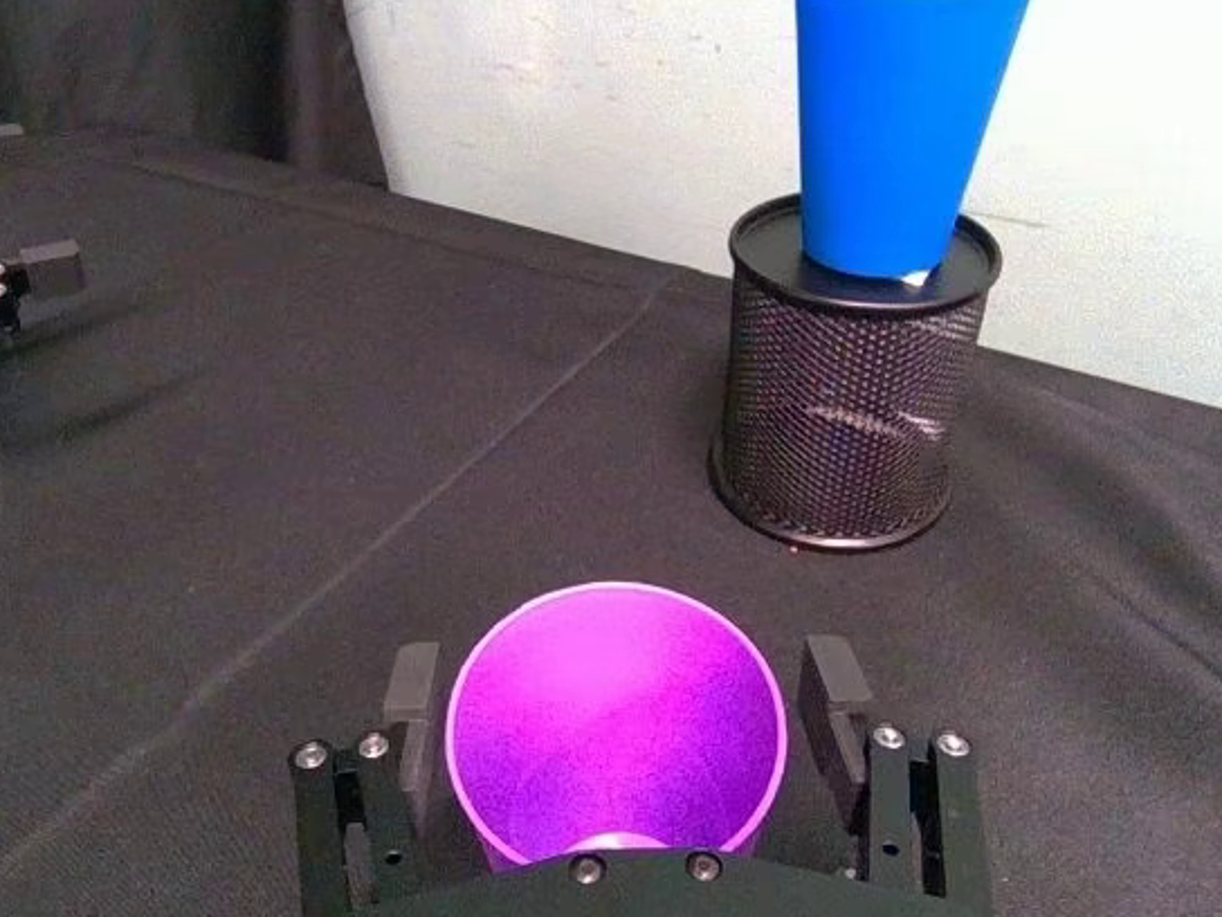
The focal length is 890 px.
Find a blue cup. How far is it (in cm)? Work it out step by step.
Position in the image: (901, 113)
Endpoints: (798, 122), (989, 122)
Apparent span = 989 - 798 = 191 px
Physical span ~ 5.1 cm
Depth = focal length * physical span / apparent span = 890 * 5.1 / 191 = 23.8 cm
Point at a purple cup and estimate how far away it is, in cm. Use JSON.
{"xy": [621, 722], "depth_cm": 17.6}
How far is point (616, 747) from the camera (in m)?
0.178
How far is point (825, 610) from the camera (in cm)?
28.3
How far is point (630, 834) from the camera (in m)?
0.183
